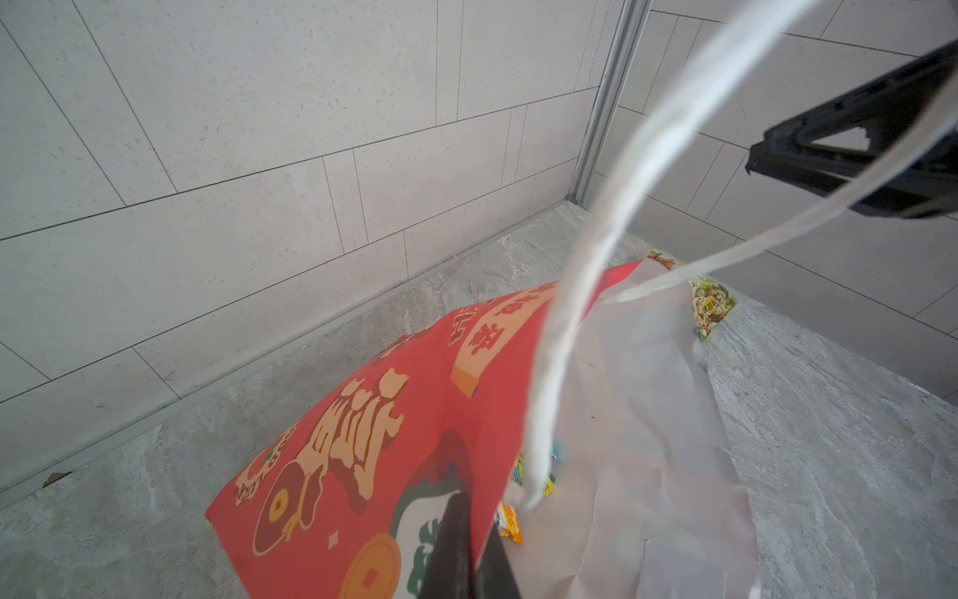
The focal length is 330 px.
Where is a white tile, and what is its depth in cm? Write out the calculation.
Pixel: (111, 277)
Opposite edges: (148, 202), (180, 323)
Span in pixels = sqrt((180 - 148)**2 + (323 - 202)**2) = 125 px
Physical span ~ 12.1 cm
Depth = focal length * physical span / span in pixels = 330 * 12.1 / 125 = 31.9 cm
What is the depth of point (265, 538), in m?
0.14
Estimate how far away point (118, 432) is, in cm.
35.4
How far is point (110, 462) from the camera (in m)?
0.32
